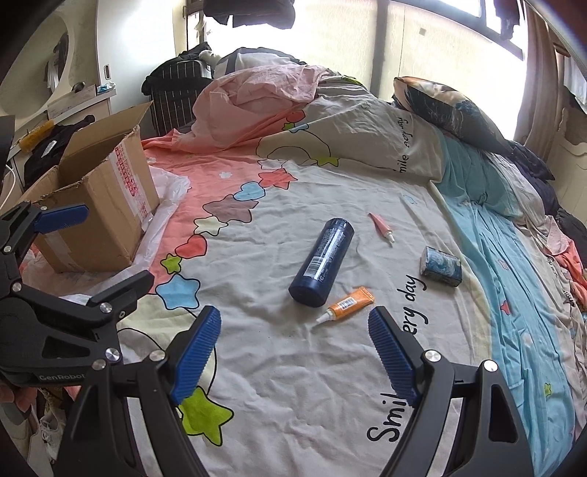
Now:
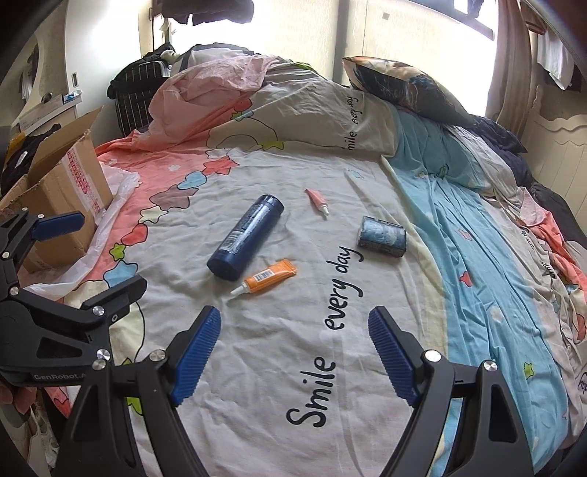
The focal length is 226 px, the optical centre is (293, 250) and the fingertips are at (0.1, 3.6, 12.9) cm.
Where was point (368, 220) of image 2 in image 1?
[430, 251]
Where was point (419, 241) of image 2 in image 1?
[470, 271]
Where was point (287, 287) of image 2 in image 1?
[366, 315]
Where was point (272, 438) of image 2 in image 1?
[353, 455]
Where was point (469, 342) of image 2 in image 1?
[506, 365]
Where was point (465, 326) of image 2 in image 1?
[504, 350]
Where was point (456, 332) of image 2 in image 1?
[499, 356]
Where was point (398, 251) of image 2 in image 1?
[455, 281]
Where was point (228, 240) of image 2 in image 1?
[311, 266]
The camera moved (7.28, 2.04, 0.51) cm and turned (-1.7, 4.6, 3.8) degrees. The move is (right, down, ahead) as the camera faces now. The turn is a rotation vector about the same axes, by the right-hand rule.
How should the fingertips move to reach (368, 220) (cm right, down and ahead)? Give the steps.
Match in image 1: (430, 251)
Lens distortion: too large to triangulate
Depth by eye ~ 29.0 cm
Right of the camera ~ 10.0 cm
Down from the camera ~ -4.1 cm
Offset = (right, down, depth) - fingertips = (10.0, -4.1, 29.0) - (0.1, 3.6, 12.9) = (9.9, -7.7, 16.1) cm
Between the fingers? no
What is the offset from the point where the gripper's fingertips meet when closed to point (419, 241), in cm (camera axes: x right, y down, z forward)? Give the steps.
Match in image 1: (470, 271)
Lens distortion: too large to triangulate
Depth by eye ~ 28.7 cm
Right of the camera ~ 17.9 cm
Down from the camera ~ -1.4 cm
Offset = (right, down, depth) - fingertips = (17.9, -1.4, 28.7) - (0.1, 3.6, 12.9) = (17.8, -5.0, 15.8) cm
Between the fingers? no
